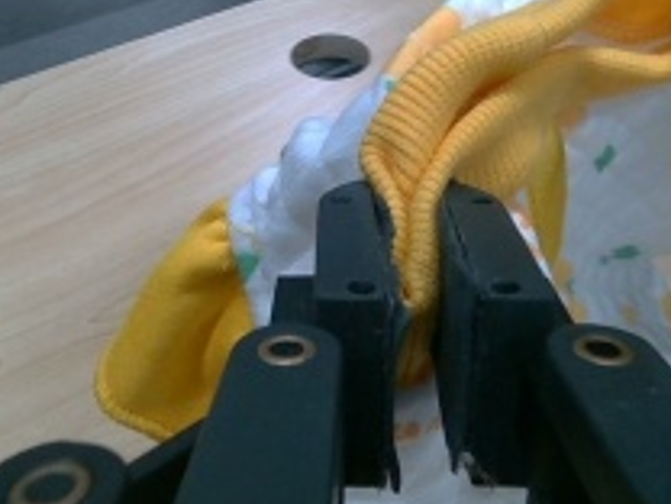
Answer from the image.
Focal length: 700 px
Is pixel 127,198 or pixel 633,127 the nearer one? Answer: Pixel 633,127.
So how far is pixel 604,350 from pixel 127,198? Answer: 301 millimetres.
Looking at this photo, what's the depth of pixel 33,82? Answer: 402 millimetres.
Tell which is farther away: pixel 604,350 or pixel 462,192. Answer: Pixel 462,192.
